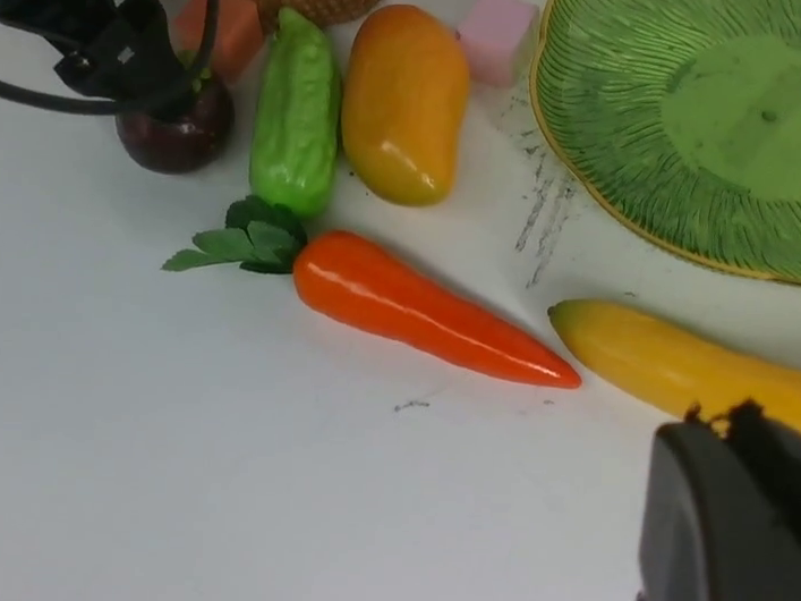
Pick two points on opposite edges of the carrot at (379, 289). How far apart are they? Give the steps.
Real size ≈ 16.7 cm
Edge pixels: (207, 232), (540, 342)
Size in pixels = √((540 - 207)² + (342 - 232)²) = 351 px
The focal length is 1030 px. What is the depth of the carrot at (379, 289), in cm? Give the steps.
Distance = focal length · real size / size in pixels = 1030 · 16.7 / 351 = 49.0 cm
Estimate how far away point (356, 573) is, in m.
0.454
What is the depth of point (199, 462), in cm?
49.1
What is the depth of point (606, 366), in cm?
46.6
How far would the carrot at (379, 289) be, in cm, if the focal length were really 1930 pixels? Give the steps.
Distance = focal length · real size / size in pixels = 1930 · 16.7 / 351 = 91.8 cm
